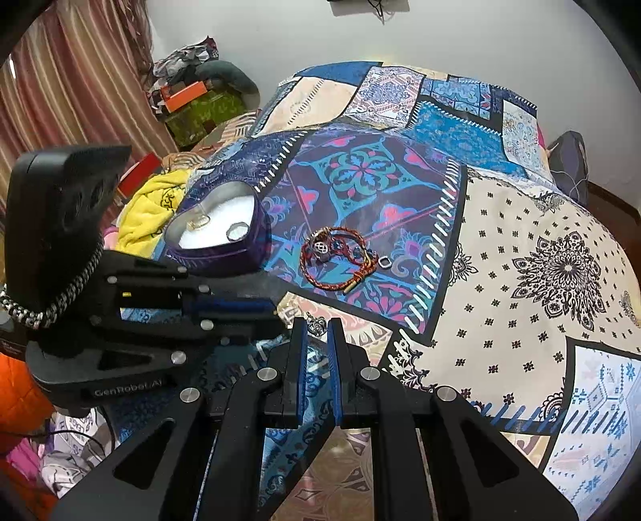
Taking the point at [201, 393] as the reference, the point at [469, 210] is farther away by 4.8 inches.
In this image, the depth of the quilt seen at [521, 225] is roughly 6.5 inches.
The point at [380, 235] sits 8.1 inches from the camera.
